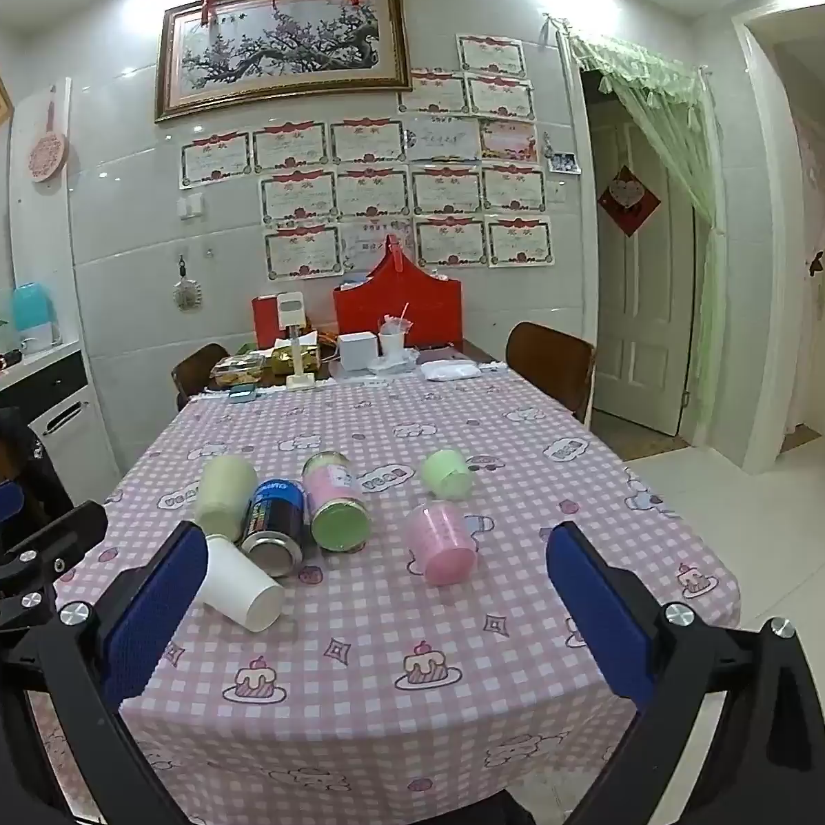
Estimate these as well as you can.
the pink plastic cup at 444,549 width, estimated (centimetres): 6
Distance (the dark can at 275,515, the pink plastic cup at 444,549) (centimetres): 18
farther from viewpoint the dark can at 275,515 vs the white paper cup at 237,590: dark can
